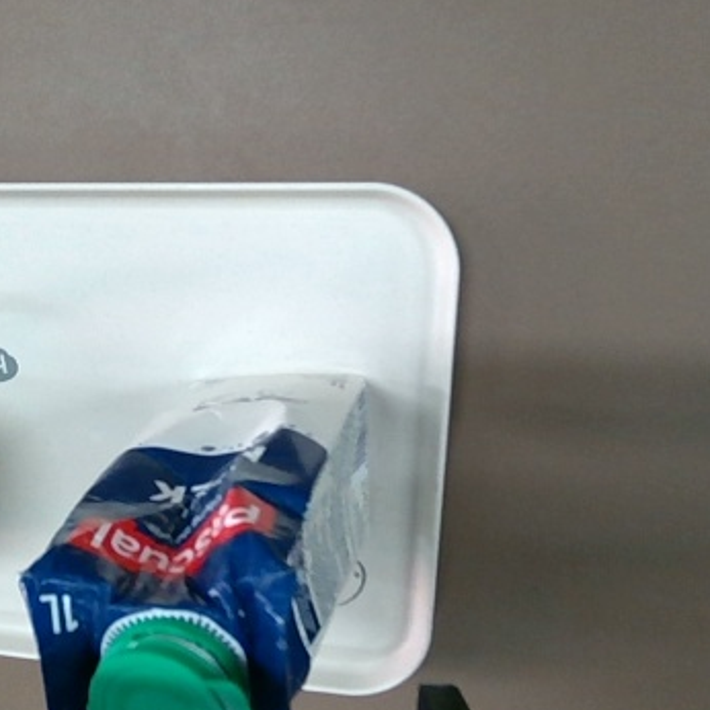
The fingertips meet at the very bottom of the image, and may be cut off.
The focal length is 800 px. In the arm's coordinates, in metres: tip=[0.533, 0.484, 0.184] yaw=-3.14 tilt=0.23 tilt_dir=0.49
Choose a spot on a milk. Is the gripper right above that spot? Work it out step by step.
Milk: at (198, 620)
Where the gripper would land: (190, 704)
Offset right in the picture ≈ 0.004 m
Offset up in the picture ≈ 0.024 m
Picture right, in the arm's axes = (cos(yaw), sin(yaw)) = (cos(-3.14), sin(-3.14)) = (-1.000, -0.002)
Picture up, in the arm's axes = (-sin(yaw), cos(yaw)) = (0.002, -1.000)
Move = offset right · picture right + offset up · picture up = 0.004 · (-1.000, -0.002) + 0.024 · (0.002, -1.000) = (-0.004, -0.024) m
Goal = tip + move = (0.533, 0.484) + (-0.004, -0.024) = (0.529, 0.460) m
Length of the move = √((-0.004)² + (-0.024)²) = 0.024 m
Lined up (within 0.02 m)? 0.024 ≥ 0.02, so no
